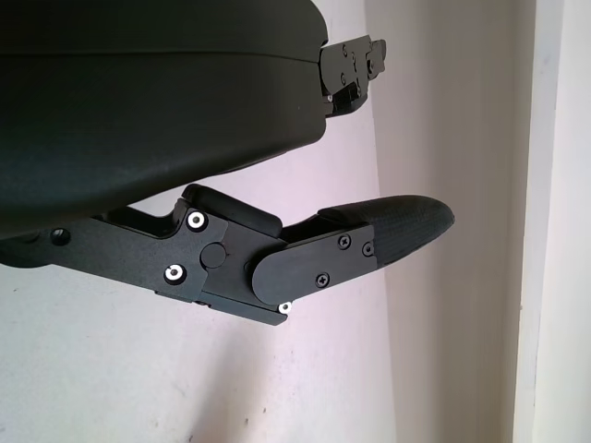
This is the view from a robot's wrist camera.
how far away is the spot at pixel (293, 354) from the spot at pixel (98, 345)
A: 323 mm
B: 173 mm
B
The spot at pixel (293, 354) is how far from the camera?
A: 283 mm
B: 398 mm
A
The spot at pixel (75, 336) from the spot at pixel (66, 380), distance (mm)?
15 mm
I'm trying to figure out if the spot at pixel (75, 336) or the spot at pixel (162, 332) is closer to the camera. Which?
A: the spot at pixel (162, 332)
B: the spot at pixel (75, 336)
B
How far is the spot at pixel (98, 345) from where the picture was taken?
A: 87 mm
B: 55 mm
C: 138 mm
C
